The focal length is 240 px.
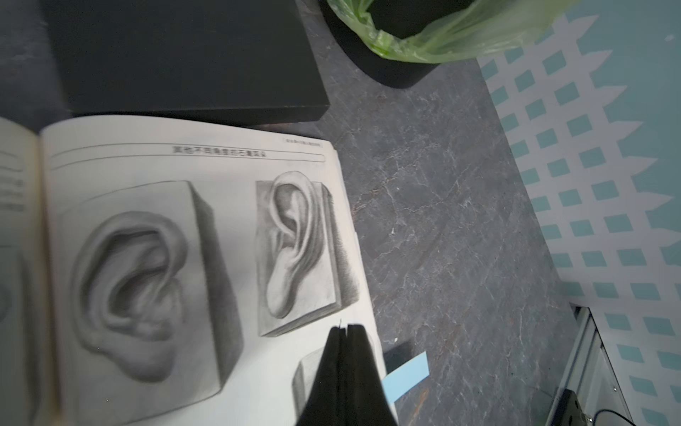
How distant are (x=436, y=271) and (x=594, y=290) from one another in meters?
0.453

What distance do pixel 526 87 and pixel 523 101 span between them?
0.086 feet

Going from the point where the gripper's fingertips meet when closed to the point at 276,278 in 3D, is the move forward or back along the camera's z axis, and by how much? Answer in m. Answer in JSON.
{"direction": "forward", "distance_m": 0.069}

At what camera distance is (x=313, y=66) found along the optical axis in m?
0.210

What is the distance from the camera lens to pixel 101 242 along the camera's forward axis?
0.120 meters

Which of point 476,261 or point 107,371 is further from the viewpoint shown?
point 476,261

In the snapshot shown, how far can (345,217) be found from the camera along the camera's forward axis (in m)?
0.210

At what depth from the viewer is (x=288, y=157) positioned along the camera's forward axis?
192 millimetres

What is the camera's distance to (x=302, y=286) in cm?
17.3

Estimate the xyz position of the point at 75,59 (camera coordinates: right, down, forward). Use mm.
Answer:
(-140, -72, 124)

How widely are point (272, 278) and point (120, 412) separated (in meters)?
0.087

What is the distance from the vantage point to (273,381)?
149 mm

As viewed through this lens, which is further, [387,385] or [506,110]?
[506,110]

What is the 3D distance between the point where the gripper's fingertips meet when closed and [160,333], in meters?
0.099

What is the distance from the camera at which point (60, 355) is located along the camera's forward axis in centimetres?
10.4

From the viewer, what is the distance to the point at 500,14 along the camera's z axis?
20.1cm

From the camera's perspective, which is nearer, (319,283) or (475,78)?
(319,283)

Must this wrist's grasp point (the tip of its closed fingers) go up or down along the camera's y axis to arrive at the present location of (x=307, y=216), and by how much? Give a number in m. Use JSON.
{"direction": "up", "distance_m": 0.044}

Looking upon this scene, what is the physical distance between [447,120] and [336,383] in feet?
1.240

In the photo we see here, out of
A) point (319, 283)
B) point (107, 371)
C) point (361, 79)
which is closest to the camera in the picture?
point (107, 371)

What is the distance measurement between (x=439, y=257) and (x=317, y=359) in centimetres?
17.9

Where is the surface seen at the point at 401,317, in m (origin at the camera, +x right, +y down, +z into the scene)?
(0.056, 0.100, 0.230)

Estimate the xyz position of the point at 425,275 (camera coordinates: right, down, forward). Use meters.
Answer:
(0.089, 0.070, 0.261)

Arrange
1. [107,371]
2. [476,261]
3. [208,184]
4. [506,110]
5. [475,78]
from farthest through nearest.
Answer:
[506,110], [475,78], [476,261], [208,184], [107,371]

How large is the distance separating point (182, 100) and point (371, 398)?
17.4 centimetres

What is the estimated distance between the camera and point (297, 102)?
0.193 metres

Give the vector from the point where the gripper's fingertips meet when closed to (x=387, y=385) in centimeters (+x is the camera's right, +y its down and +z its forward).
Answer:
(3.6, 8.6, 9.9)
